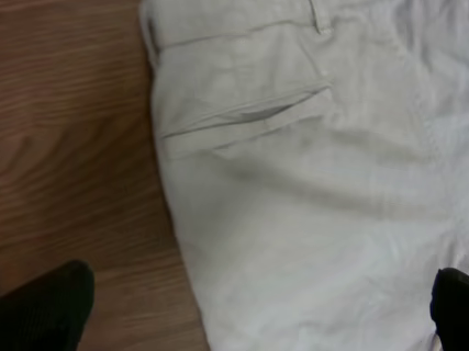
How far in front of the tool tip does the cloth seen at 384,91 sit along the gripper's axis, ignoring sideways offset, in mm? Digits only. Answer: 231
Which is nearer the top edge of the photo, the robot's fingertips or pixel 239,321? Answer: the robot's fingertips
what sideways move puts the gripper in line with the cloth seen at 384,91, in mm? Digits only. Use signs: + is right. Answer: 104
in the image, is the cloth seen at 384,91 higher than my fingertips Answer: yes
